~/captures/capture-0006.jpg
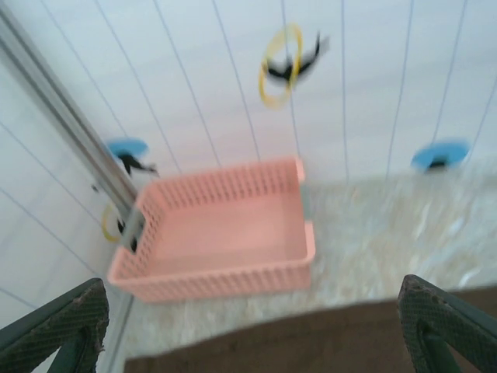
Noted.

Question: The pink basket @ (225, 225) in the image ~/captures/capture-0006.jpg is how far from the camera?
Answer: Around 0.550 metres.

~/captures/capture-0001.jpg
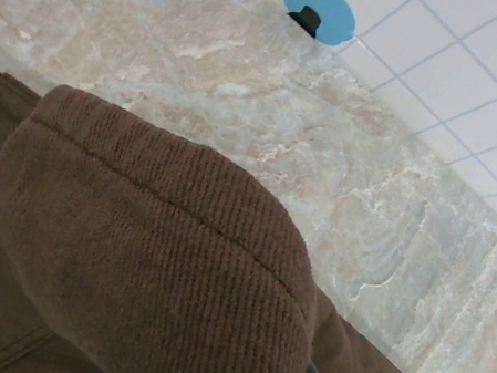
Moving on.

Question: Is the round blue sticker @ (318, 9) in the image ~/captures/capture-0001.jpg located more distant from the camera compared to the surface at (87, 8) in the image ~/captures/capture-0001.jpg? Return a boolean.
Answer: True

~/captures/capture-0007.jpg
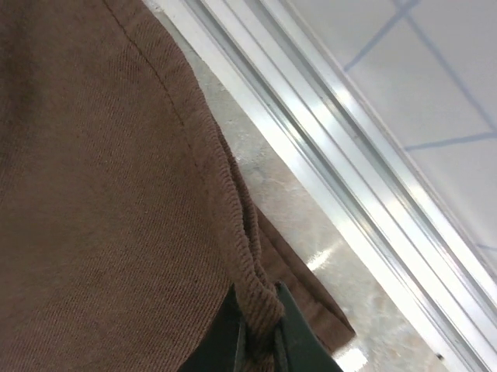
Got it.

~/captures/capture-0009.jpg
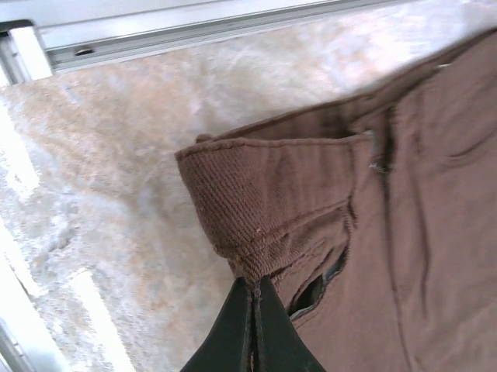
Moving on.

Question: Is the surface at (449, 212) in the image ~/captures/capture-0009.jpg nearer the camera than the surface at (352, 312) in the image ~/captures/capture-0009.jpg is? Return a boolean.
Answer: False

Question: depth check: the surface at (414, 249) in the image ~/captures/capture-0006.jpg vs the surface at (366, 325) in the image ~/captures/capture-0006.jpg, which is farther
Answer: It's the surface at (414, 249) in the image ~/captures/capture-0006.jpg.

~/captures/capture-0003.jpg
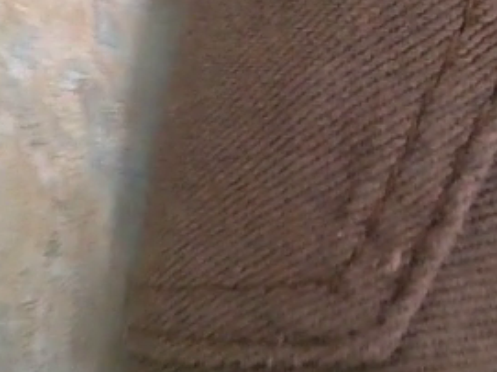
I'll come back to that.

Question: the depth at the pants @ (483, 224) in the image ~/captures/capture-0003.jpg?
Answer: About 0.074 metres.

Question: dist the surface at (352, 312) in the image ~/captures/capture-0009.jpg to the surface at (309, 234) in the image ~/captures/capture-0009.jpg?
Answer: I get 0.108 metres.

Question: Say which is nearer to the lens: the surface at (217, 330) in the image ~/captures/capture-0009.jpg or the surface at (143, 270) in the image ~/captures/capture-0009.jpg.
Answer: The surface at (217, 330) in the image ~/captures/capture-0009.jpg is closer to the camera.

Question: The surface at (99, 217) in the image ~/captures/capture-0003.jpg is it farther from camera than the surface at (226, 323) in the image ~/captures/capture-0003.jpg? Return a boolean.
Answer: True

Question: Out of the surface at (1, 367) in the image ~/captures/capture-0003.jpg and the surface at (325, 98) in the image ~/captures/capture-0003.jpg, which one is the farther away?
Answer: Probably the surface at (1, 367) in the image ~/captures/capture-0003.jpg.

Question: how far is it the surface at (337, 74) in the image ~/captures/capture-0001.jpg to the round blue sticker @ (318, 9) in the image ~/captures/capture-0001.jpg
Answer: My estimate is 0.070 metres.

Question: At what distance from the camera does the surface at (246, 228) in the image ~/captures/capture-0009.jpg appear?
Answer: That's 0.114 metres.

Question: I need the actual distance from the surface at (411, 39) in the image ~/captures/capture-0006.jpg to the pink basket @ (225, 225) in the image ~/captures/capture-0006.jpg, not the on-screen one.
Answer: Roughly 0.395 metres in a straight line.

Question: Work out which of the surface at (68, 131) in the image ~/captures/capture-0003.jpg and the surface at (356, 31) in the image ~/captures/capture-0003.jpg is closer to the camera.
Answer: The surface at (356, 31) in the image ~/captures/capture-0003.jpg, by the look of it.

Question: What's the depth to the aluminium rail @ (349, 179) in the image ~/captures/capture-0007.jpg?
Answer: I'd say 0.156 metres.

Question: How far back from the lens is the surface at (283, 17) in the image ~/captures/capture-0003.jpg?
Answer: About 0.089 metres.

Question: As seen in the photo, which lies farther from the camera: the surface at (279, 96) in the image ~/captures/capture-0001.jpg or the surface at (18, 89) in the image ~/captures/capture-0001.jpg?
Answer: It's the surface at (279, 96) in the image ~/captures/capture-0001.jpg.

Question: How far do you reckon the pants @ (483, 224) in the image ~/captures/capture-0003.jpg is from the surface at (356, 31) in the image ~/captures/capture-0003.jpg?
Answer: Somewhere around 0.026 metres.

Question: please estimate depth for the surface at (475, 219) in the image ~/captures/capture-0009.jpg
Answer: Its depth is about 0.301 metres.

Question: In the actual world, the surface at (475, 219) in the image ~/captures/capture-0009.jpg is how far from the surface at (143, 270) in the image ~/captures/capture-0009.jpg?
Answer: Straight line: 0.316 metres.

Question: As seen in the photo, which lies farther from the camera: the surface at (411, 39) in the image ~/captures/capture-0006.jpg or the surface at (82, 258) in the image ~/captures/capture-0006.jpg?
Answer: The surface at (82, 258) in the image ~/captures/capture-0006.jpg sits farther back.

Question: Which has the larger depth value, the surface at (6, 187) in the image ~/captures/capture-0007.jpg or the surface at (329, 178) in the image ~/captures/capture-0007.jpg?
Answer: That would be the surface at (329, 178) in the image ~/captures/capture-0007.jpg.

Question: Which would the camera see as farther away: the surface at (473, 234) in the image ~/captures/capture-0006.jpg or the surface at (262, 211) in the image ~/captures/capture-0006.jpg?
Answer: It's the surface at (262, 211) in the image ~/captures/capture-0006.jpg.

